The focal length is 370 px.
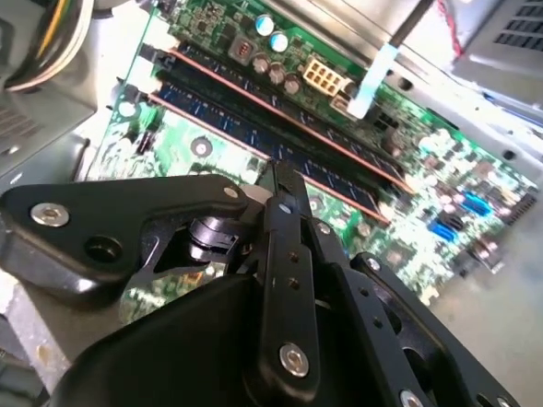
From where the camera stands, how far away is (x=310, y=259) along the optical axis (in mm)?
96

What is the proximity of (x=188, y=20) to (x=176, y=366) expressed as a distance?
162 millimetres

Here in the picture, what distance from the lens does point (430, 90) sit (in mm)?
205

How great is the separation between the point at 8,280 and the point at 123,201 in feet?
0.086

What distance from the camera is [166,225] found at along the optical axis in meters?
0.091

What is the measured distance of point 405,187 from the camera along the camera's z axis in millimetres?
187

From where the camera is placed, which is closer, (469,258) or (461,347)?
(461,347)

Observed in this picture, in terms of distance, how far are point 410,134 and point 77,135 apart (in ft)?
0.593

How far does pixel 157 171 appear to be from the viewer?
0.211 m

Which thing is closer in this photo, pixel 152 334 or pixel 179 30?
pixel 152 334

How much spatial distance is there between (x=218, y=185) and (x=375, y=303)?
5.7 centimetres

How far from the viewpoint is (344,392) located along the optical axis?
2.72 inches

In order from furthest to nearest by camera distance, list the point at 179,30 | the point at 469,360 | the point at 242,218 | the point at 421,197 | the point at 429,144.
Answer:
1. the point at 421,197
2. the point at 429,144
3. the point at 179,30
4. the point at 242,218
5. the point at 469,360

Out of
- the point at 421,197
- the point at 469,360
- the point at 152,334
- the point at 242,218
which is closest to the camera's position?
the point at 152,334

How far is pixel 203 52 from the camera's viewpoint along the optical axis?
173 millimetres

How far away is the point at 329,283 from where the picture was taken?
0.097 m

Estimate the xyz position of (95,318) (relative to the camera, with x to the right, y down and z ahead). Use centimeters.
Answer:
(-3.2, 2.1, 6.5)

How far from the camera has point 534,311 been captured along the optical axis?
202 millimetres

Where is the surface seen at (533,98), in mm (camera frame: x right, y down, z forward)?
(103, -42, 142)

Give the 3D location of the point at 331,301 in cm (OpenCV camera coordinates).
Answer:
(1.5, 2.5, 9.3)

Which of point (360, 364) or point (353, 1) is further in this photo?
point (353, 1)

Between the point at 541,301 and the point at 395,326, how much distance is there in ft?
0.498

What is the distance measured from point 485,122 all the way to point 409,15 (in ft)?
0.291
